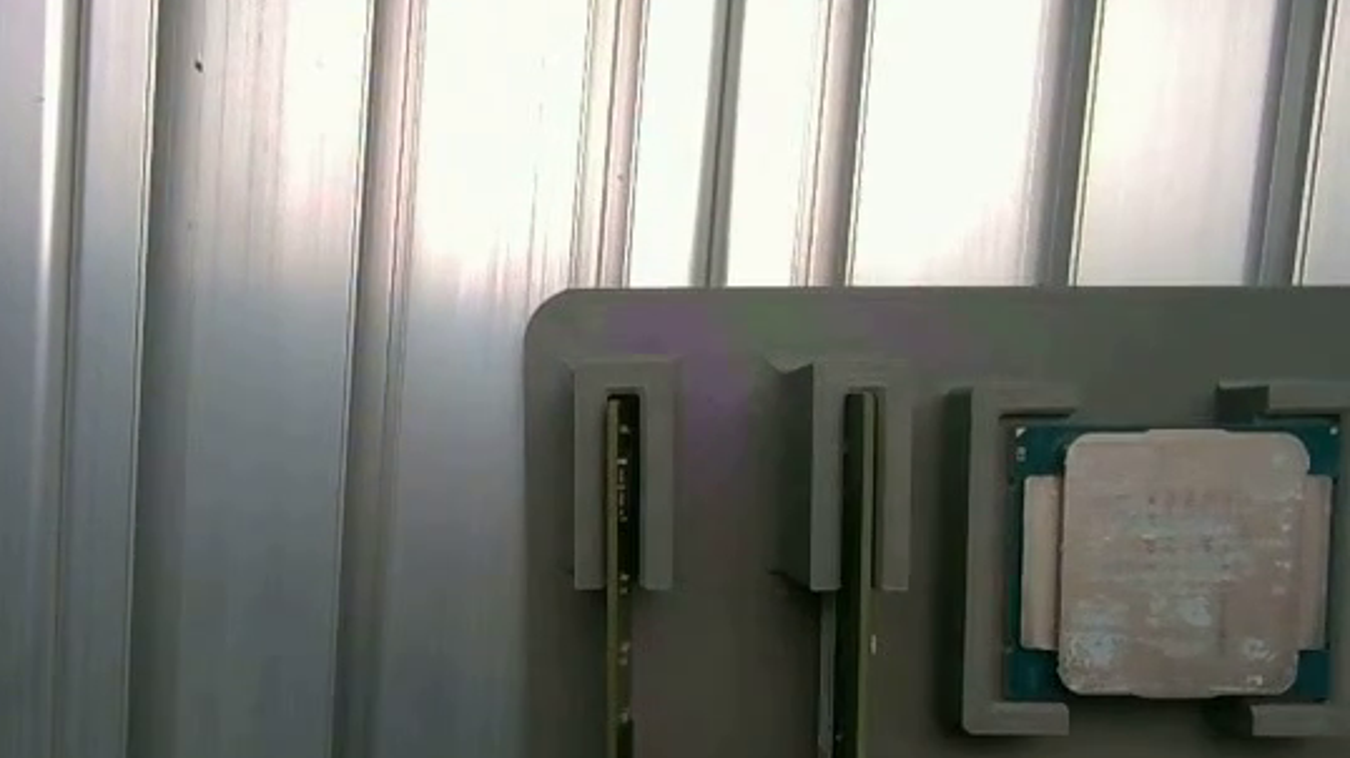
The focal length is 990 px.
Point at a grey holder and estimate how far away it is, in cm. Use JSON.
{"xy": [821, 483], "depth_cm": 15.3}
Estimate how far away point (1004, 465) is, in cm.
16.2
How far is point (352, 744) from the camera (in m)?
0.187
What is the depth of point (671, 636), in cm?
17.5
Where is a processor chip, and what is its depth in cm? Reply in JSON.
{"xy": [1180, 558], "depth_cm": 15.8}
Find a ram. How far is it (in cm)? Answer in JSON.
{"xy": [618, 643], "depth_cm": 15.7}
